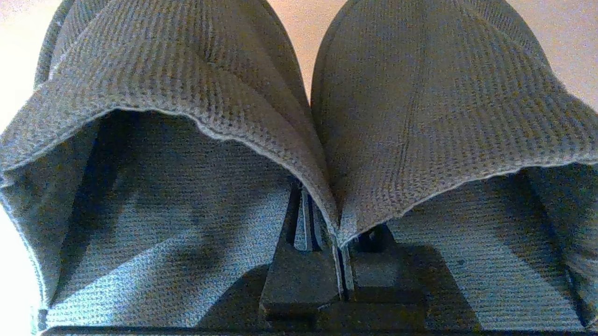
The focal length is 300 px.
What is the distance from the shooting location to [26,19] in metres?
0.275

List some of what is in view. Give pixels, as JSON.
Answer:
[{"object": "slippers", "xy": [299, 117]}]

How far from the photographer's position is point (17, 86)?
0.262 metres
